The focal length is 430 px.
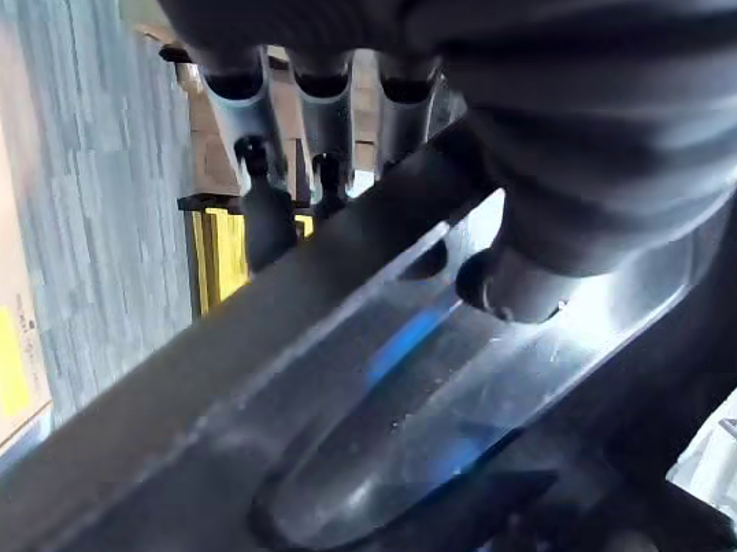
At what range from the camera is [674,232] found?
8.3 cm

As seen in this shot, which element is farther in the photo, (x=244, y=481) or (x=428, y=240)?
(x=244, y=481)

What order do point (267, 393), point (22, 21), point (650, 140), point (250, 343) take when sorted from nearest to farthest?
1. point (650, 140)
2. point (250, 343)
3. point (267, 393)
4. point (22, 21)

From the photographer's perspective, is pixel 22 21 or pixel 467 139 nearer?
pixel 467 139

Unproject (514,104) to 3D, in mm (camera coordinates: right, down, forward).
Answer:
(23, -27, 69)

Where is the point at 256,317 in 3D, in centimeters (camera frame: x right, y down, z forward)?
(-2.8, 1.0, 10.7)

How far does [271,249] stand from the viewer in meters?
0.14

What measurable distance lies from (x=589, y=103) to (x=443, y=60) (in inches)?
0.98

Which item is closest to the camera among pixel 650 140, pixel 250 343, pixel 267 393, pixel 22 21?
pixel 650 140

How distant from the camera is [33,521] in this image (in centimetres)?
9.1

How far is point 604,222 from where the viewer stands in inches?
3.09

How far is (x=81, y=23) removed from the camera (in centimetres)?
106.8

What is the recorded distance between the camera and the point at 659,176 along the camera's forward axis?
0.07 metres

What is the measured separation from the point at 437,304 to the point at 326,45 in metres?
0.11

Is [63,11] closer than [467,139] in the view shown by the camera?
No

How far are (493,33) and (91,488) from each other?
116 mm

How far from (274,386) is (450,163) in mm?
98

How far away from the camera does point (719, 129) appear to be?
0.06 m

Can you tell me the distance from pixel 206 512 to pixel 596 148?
0.17m

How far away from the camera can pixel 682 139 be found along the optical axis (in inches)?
2.42

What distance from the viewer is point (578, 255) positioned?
8.9cm

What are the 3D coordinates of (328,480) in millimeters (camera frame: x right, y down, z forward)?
(-18, 90, 188)

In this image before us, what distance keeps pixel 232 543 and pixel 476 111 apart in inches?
7.01
